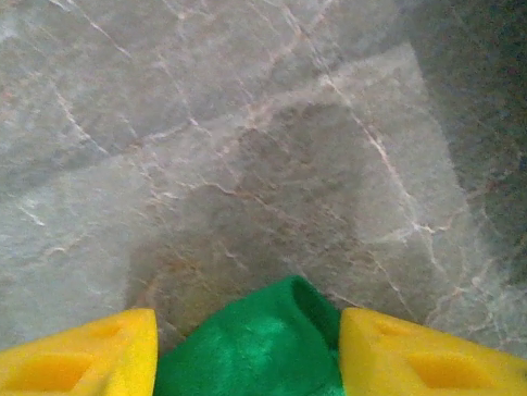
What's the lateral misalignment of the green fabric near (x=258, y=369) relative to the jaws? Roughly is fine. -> right by 2mm
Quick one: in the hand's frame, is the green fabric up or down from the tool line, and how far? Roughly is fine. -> down by 7mm
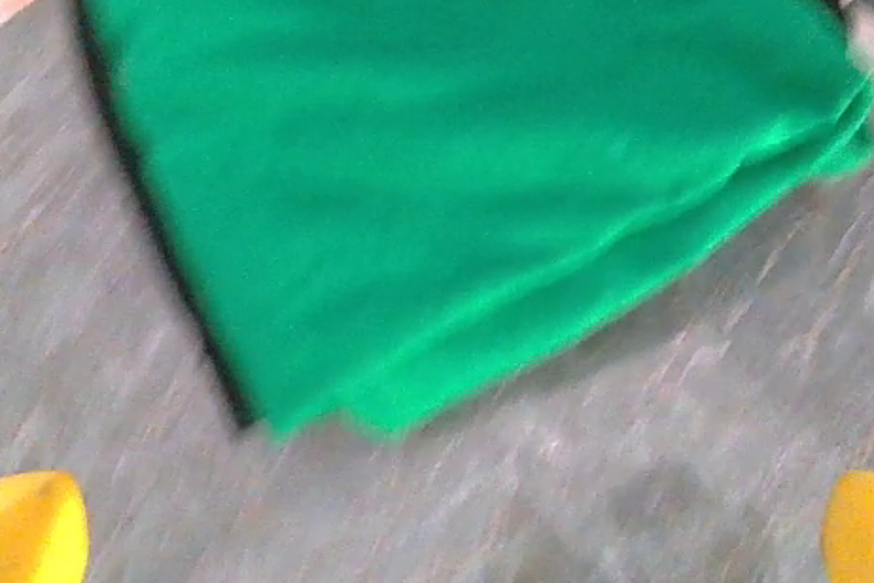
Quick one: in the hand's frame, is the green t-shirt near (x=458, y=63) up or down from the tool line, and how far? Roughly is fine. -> up by 21mm
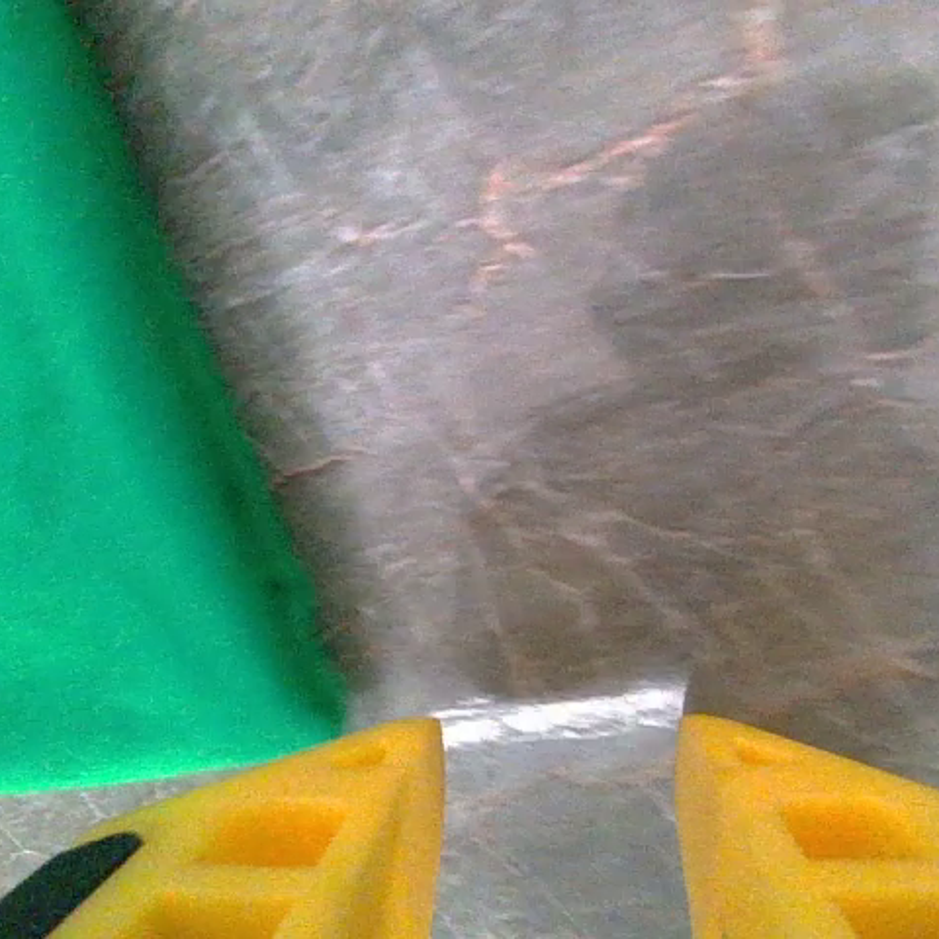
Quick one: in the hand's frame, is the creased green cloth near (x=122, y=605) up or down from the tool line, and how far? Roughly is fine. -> up by 10mm
